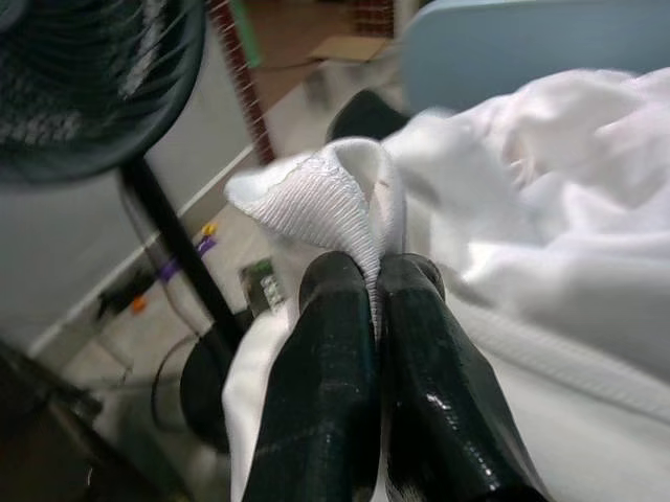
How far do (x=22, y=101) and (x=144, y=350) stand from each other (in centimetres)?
73.2

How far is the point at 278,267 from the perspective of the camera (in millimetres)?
110

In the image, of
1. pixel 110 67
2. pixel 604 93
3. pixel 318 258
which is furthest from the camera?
pixel 110 67

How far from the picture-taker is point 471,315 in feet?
0.38

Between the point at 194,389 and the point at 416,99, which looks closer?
the point at 416,99

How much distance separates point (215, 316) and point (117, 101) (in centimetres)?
42.1

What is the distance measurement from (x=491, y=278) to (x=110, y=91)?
315 millimetres

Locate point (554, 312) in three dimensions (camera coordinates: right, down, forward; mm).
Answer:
(53, 15, 103)

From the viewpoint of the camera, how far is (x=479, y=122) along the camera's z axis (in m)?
0.23

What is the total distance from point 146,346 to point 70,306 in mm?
182

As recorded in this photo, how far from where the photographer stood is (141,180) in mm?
495

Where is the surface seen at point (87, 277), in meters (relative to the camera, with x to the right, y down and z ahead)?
(-0.547, 0.059, 0.925)

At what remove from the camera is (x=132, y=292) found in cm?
101.7

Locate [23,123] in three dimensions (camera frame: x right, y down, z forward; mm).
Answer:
(-222, -90, 298)

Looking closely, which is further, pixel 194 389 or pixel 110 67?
pixel 194 389

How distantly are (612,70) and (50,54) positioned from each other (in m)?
0.39

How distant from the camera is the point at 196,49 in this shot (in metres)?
0.33

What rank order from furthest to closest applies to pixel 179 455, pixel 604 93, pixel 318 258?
pixel 179 455 > pixel 604 93 > pixel 318 258

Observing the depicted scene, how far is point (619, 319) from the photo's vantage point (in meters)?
0.10

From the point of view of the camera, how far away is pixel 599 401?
96 millimetres

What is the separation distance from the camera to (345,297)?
0.07m

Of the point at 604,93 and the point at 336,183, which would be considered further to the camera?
the point at 604,93

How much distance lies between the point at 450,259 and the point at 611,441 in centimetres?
5.8
